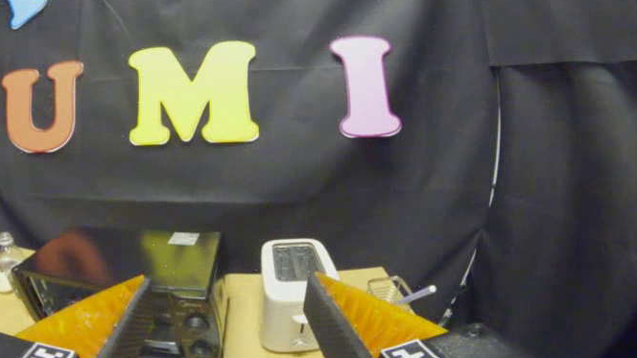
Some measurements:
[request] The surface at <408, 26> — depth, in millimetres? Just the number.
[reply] 761
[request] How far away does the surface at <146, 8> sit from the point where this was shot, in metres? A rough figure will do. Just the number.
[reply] 0.63
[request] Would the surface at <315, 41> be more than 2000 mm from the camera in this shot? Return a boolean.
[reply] false
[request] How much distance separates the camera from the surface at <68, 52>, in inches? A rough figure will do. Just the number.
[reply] 23
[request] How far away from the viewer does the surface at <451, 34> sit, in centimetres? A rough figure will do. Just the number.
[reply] 79
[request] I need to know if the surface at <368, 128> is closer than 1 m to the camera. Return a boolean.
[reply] true
